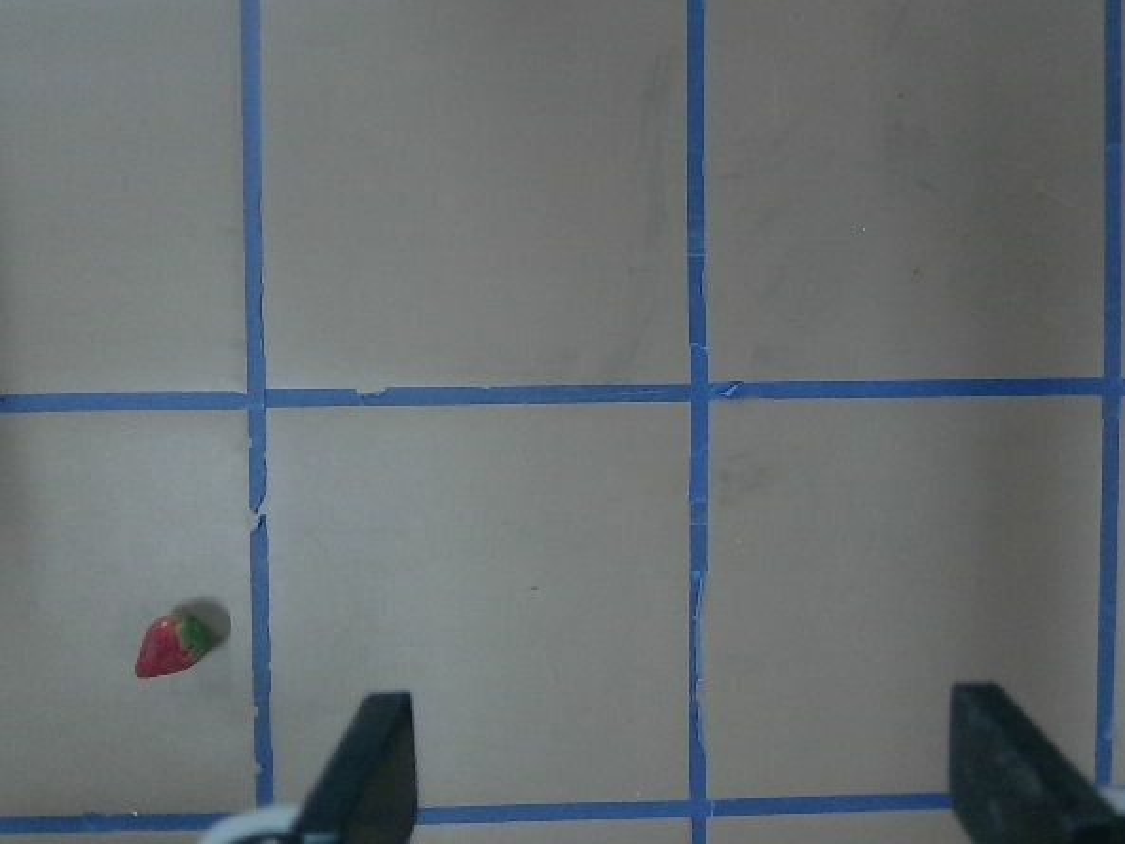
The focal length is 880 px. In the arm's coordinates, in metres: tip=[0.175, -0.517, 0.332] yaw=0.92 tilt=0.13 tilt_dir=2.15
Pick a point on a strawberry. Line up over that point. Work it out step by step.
Strawberry: at (179, 636)
Spot straight below the gripper: (612, 508)
Offset right in the image ≈ -0.232 m
Offset up in the image ≈ -0.061 m
Image right, in the arm's axes = (cos(yaw), sin(yaw)) = (cos(0.92), sin(0.92)) = (0.606, 0.796)
Image up, in the arm's axes = (-sin(yaw), cos(yaw)) = (-0.796, 0.606)
Move = offset right × image right + offset up × image up = -0.232 × (0.606, 0.796) + (-0.061) × (-0.796, 0.606) = (-0.092, -0.222) m
Goal = tip + move = (0.175, -0.517) + (-0.092, -0.222) = (0.083, -0.739) m
Distance to move = √((-0.092)² + (-0.222)²) = 0.240 m
Lined up before the move (within 0.02 m)? 0.240 ≥ 0.02, so no
